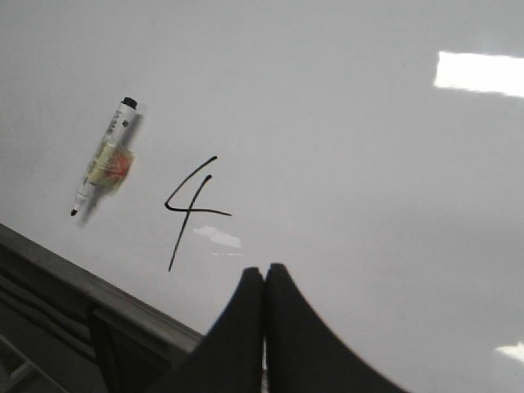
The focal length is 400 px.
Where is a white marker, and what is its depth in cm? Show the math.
Position in the image: (123, 118)
Edges: (71, 215), (132, 100)
Span in pixels = √((132 − 71)² + (215 − 100)²) = 130 px
True span ≈ 13.2 cm
Distance from the camera = focal length × true span ÷ span in pixels = 400 × 13.2 ÷ 130 = 40.6 cm
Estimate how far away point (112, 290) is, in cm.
38.5
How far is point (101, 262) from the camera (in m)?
0.402
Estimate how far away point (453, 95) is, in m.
0.284
